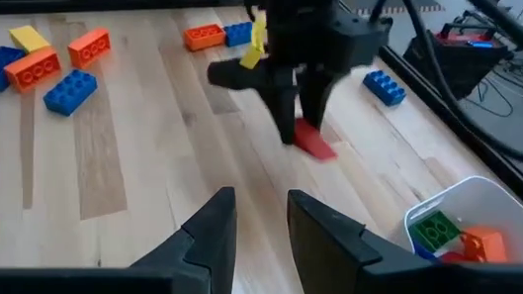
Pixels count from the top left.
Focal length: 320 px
**Held up as a printed transparency and seen from its reverse side, which side of the green block at (433, 230) would the orange block at (88, 47) be on, right or left?**
Right

**Would pulling the orange block at (88, 47) toward the green block at (433, 230) mean dragging it to the left in the image?**
No

